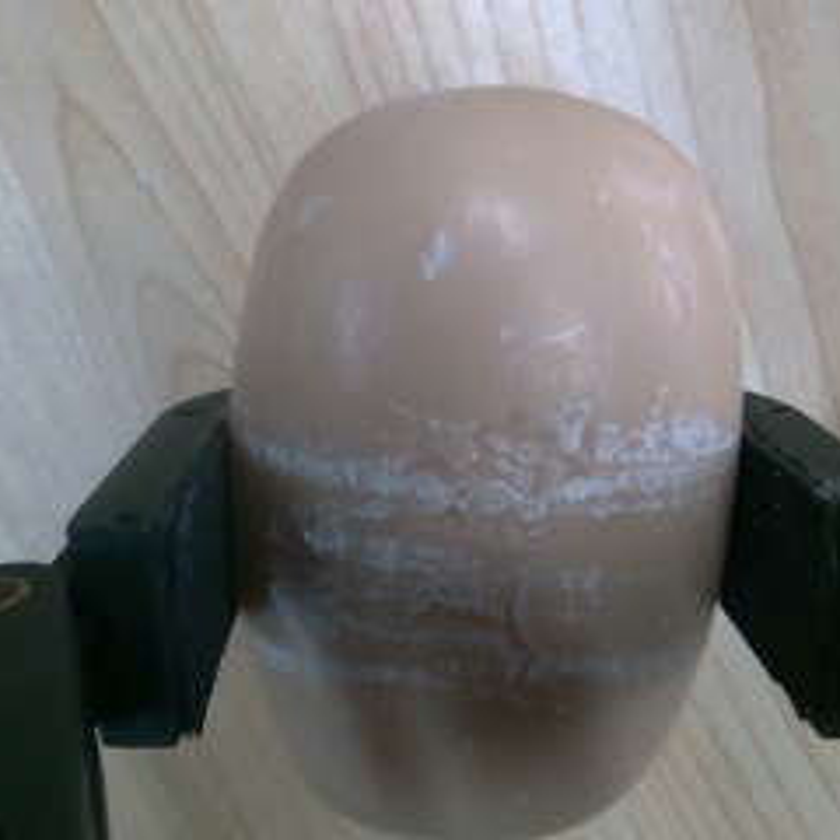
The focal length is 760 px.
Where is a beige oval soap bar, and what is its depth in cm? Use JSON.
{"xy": [484, 414], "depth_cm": 7.2}
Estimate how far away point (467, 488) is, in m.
0.074
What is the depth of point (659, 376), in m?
0.075
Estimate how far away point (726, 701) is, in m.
0.165
